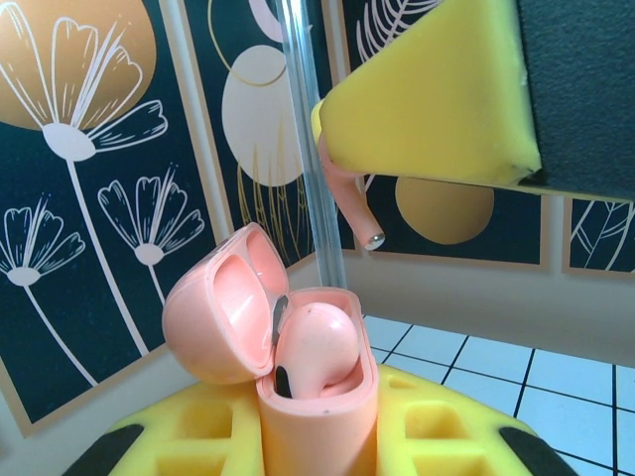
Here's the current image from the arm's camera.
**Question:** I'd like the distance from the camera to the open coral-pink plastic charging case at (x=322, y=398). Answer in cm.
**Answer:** 6.6

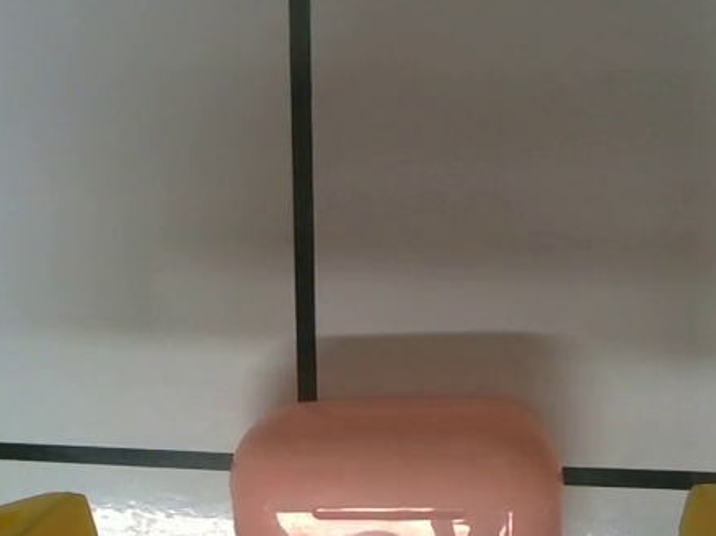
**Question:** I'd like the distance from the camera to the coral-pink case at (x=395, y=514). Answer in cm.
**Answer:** 10.8

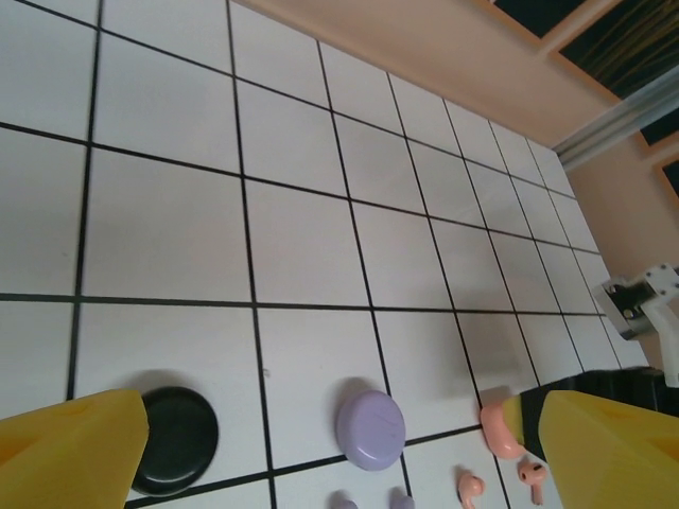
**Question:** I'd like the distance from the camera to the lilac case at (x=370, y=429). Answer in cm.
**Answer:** 26.2

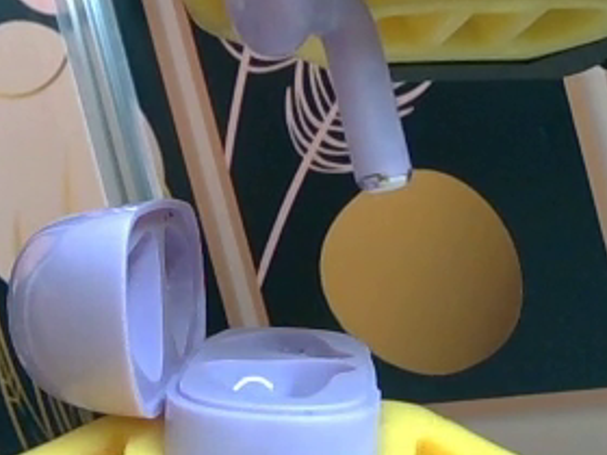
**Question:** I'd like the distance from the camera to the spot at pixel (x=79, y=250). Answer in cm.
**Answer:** 8.1

